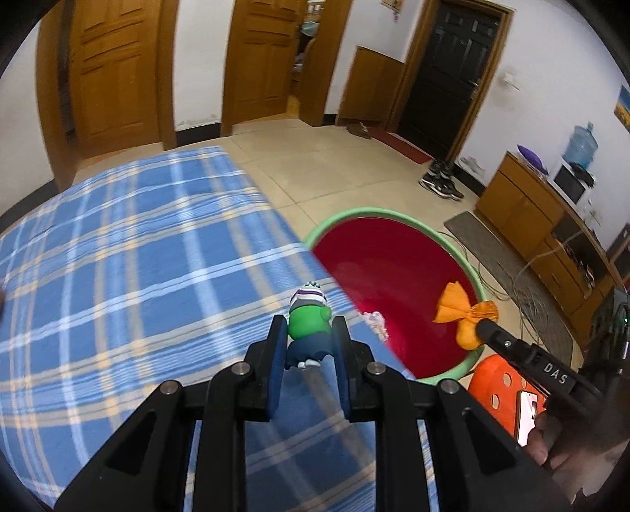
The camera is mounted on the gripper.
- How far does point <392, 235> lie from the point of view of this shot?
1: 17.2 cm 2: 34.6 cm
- 2
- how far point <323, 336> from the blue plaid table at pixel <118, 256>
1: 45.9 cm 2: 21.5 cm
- 2
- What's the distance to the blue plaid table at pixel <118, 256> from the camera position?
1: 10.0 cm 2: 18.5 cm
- 2
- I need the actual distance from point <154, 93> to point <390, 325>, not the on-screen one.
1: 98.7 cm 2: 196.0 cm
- 2
